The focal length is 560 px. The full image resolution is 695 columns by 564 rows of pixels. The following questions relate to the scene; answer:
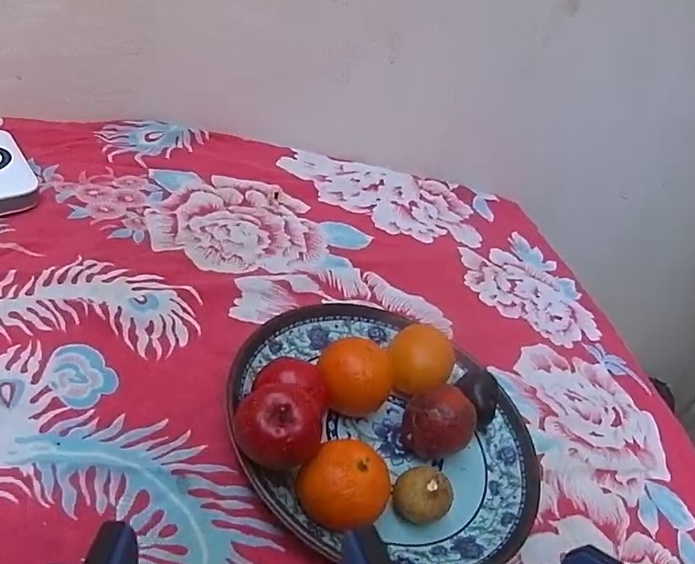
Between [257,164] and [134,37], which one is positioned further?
[257,164]

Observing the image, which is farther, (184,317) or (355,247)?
(355,247)

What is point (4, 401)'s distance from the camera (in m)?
0.183

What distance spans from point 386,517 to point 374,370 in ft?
0.199

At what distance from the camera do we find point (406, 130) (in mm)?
484

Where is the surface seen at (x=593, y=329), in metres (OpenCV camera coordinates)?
(0.200, 0.029, 0.422)

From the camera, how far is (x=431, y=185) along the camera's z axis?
0.507 meters

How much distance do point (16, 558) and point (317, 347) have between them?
16.4cm

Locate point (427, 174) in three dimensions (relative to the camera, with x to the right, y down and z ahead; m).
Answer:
(0.077, -0.102, 0.520)

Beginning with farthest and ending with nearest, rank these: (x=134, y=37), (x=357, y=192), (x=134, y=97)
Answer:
(x=357, y=192)
(x=134, y=97)
(x=134, y=37)

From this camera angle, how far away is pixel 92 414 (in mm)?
197

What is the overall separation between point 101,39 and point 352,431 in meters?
0.324

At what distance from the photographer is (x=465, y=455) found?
0.251 metres

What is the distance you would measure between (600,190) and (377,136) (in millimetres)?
284

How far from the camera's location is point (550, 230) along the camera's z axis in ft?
2.001

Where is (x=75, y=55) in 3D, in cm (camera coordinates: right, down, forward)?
(-18.6, -17.7, 35.5)

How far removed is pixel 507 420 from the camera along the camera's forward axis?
26.9 centimetres

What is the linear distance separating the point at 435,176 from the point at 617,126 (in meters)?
0.223

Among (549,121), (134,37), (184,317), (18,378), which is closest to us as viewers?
(18,378)

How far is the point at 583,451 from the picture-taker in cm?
28.6

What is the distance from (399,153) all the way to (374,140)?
28 millimetres

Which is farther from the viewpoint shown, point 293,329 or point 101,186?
point 101,186

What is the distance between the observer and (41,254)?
0.859ft
